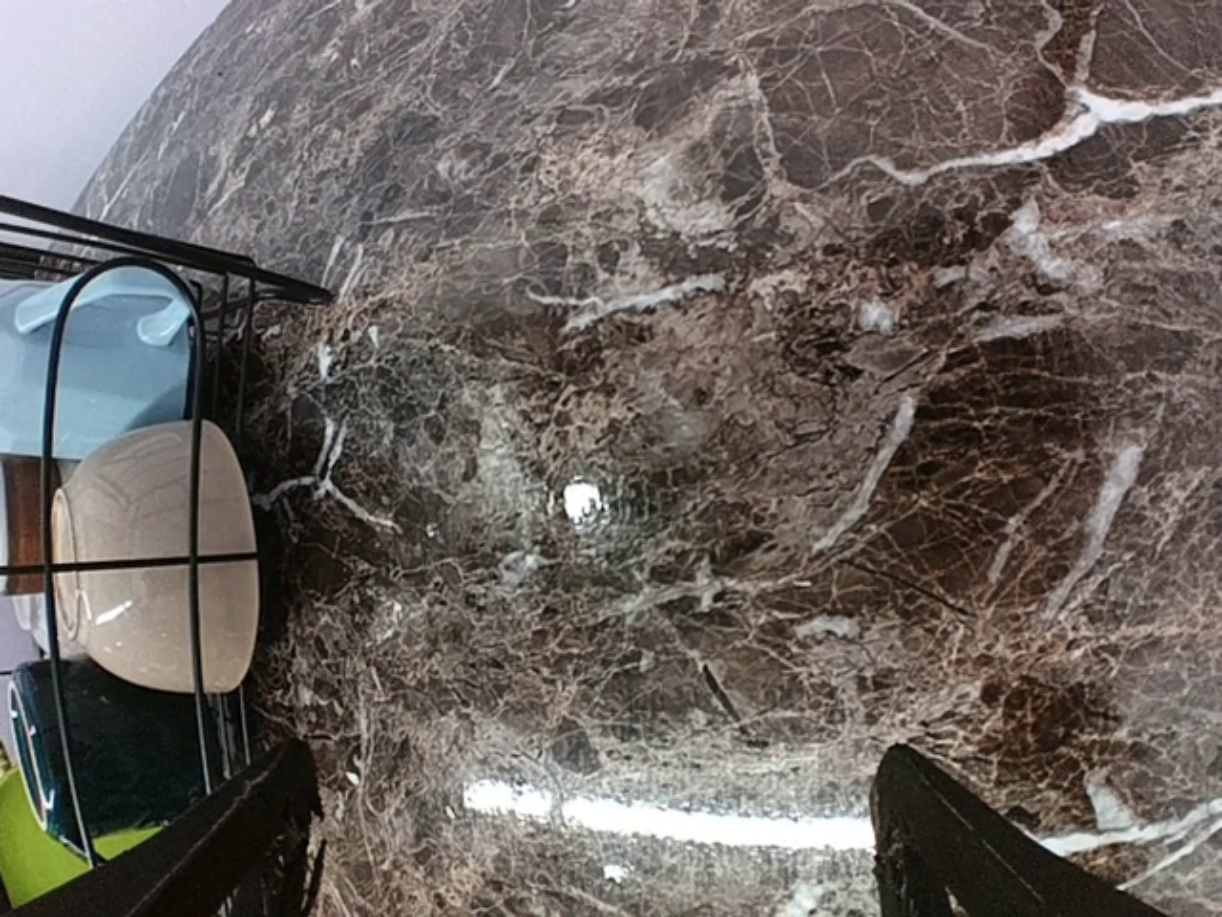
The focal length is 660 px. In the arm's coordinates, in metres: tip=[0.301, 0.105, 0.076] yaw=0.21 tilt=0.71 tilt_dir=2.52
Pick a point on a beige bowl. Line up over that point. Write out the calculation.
Beige bowl: pixel (125, 505)
Going straight down, the gripper lands at: (736, 684)
Error right in the picture ≈ -0.186 m
Error up in the picture ≈ 0.042 m
Picture right, in the arm's axes = (cos(yaw), sin(yaw)) = (cos(0.21), sin(0.21)) = (0.978, 0.208)
Picture up, in the arm's axes = (-sin(yaw), cos(yaw)) = (-0.208, 0.978)
Move = error right · picture right + error up · picture up = -0.186 · (0.978, 0.208) + 0.042 · (-0.208, 0.978) = (-0.191, 0.002) m
Target = tip + move = (0.301, 0.105) + (-0.191, 0.002) = (0.110, 0.107) m
Distance to move = √((-0.191)² + 0.002²) = 0.191 m
Already lined up (within 0.02 m)? 0.191 ≥ 0.02, so no
